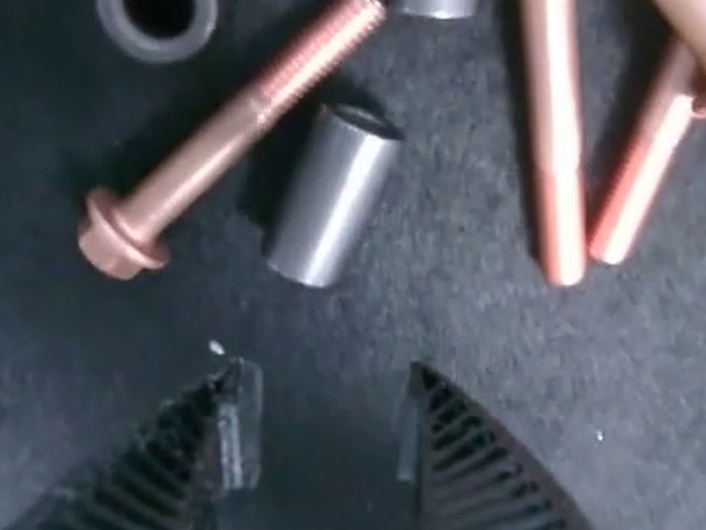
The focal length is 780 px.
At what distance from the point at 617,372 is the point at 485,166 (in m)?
0.06

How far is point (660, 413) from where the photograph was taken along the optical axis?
0.20 m

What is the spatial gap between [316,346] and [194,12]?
0.09 meters

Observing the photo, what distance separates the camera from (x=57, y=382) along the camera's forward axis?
19.4cm

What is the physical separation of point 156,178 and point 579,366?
0.11 metres

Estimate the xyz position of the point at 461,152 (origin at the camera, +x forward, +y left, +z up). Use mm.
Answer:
(171, -23, 24)

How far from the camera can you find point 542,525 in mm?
94

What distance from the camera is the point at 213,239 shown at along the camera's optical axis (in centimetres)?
17.8

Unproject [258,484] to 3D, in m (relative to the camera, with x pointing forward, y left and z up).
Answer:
(0.207, 0.025, -0.058)

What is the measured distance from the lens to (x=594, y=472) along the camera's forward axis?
20.5cm

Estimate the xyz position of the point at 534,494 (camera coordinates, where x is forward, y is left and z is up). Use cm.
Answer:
(10.0, -2.2, -2.9)

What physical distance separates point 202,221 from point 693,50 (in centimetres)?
10.4

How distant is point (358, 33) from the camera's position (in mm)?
151

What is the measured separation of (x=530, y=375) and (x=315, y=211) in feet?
0.24

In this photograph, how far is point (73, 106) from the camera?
0.17 meters

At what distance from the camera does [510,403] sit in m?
0.20

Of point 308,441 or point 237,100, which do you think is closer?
point 237,100

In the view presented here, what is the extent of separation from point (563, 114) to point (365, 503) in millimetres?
113

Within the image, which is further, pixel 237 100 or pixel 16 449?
pixel 16 449

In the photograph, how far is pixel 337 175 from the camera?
0.503ft
